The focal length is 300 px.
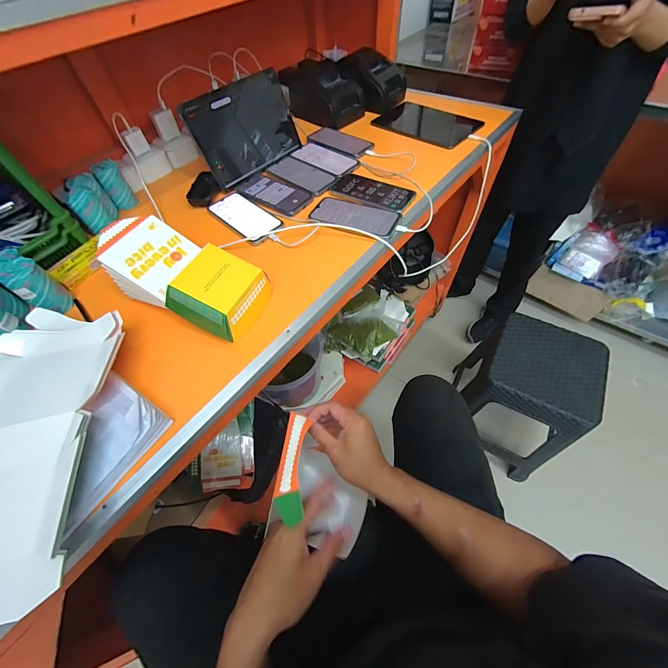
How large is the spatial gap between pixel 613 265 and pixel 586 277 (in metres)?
0.089

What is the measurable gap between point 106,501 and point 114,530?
0.039 metres

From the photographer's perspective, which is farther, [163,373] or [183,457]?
[163,373]

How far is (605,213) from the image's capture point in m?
1.258

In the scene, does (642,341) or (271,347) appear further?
(642,341)

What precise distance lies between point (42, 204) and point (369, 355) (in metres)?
0.840

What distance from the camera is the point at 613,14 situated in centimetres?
52.7

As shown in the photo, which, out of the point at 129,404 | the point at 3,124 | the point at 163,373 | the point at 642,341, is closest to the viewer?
the point at 129,404

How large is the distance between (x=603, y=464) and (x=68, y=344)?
162.1cm

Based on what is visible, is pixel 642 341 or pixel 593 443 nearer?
pixel 593 443

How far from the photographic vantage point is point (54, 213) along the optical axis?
0.508 m

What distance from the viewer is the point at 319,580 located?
0.307 m

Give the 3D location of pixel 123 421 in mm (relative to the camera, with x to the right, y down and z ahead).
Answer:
(-248, 102, 348)

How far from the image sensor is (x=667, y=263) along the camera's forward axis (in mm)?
1118

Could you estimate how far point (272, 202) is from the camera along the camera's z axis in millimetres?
617

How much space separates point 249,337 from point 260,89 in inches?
22.25

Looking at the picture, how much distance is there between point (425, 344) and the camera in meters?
1.374

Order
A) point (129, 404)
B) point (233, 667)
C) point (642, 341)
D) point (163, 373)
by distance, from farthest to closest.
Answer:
point (642, 341)
point (163, 373)
point (129, 404)
point (233, 667)

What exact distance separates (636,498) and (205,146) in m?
1.696

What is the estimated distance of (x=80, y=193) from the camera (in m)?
0.548

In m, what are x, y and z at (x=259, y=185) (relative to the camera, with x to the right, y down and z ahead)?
(-0.165, -0.329, 0.657)

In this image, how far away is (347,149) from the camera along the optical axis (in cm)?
72.6

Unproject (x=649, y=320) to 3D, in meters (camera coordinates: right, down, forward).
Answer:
(1.315, -0.055, 1.236)
